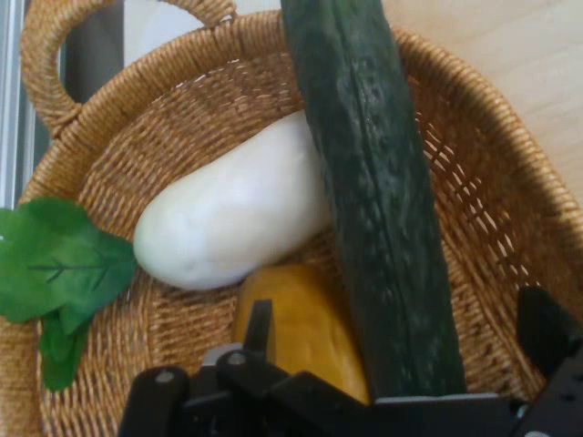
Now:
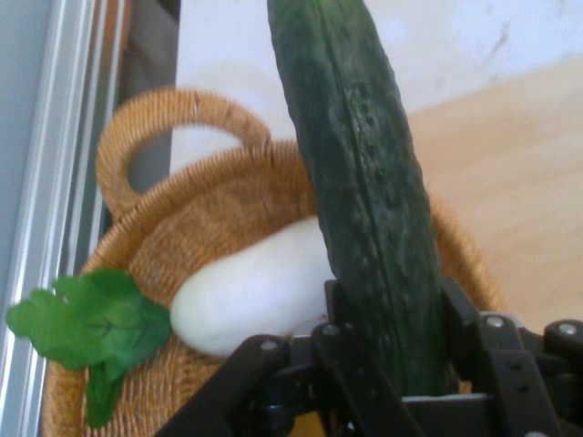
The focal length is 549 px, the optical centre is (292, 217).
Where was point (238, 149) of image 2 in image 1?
[196, 31]
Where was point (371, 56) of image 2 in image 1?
moved
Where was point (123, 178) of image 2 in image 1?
[55, 80]
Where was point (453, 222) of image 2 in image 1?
[478, 84]
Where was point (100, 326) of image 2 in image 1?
[48, 268]
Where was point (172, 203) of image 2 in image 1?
[122, 111]
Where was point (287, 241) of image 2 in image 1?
[268, 142]
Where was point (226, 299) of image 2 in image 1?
[199, 217]
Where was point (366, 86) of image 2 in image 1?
moved
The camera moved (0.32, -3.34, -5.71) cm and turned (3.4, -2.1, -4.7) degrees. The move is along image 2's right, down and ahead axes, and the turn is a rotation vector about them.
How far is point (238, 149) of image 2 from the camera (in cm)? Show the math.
Same point in image 1: (196, 31)
Lens distortion: small
Without the rotation = (196, 31) rotated by (-3.4, 2.1, 4.7) degrees = (232, 61)
Parallax in y = 61 − 149 = -88 px
Pixels from centre = 61 − 217 = -156 px
Depth = (focal length × move down − pixels from centre × move ahead) / parallax = (549 × (-3.34) − (-156) × (-5.71)) / (-88) = (-1833.66 − 890.76) / (-88) = -2724.42 / (-88) = 31.0 cm
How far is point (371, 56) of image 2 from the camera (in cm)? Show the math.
Same point in image 1: it moved, so can't triangulate
Depth ≈ 15.4 cm
